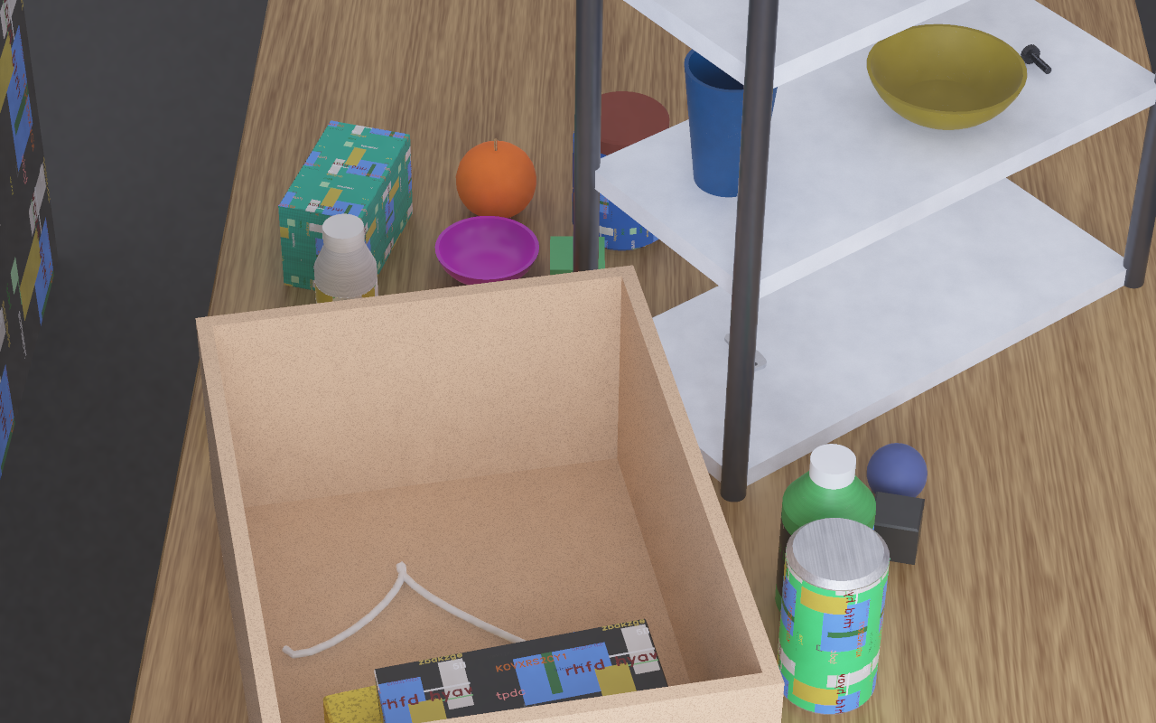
The cube located at [899, 525] appears at a camera distance of 193 cm.
Seen from the camera, the bolt located at [1033, 56] lies at a depth of 208 cm.
Between the bolt located at [1033, 56] and the cube located at [899, 525], the distance is 39 cm.
